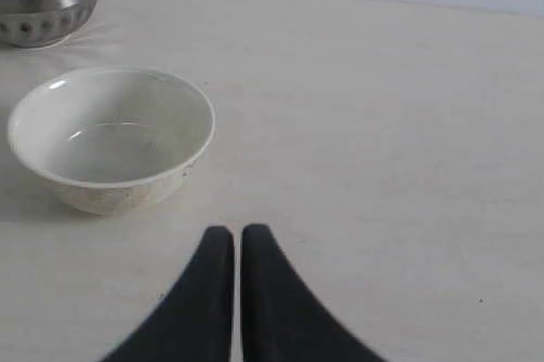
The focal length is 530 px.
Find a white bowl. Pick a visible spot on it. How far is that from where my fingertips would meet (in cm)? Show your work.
Where the fingertips would meet: pixel (239, 262), depth ≈ 12.0 cm
White bowl: pixel (111, 137), depth ≈ 40.0 cm
Forward = object depth - fingertip depth = 40.0 - 12.0 = 28.0 cm
Right of the fingertips ≈ -9.7 cm
Down from the fingertips ≈ -1.9 cm
Total distance = √(forward² + right² + down²) = √(28.0² + (-9.7)² + (-1.9)²) = 29.7 cm
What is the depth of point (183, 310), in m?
0.081
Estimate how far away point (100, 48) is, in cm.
52.3
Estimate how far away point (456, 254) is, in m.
0.351
